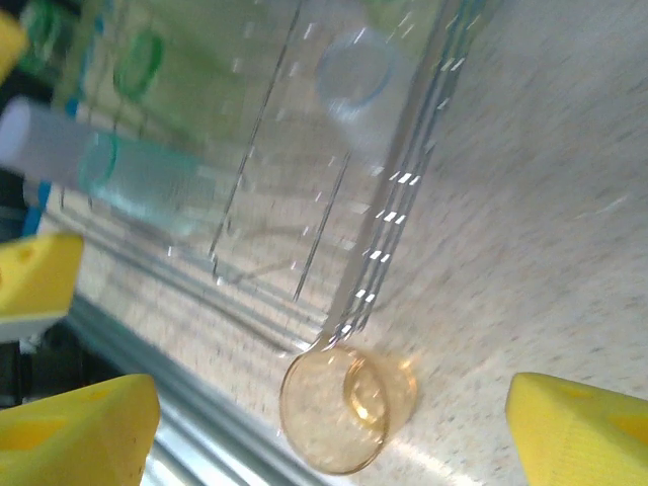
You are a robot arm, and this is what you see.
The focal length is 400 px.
Q: At which pixel can you see a teal cup, and how far away, in m?
A: <142, 177>, 0.322 meters
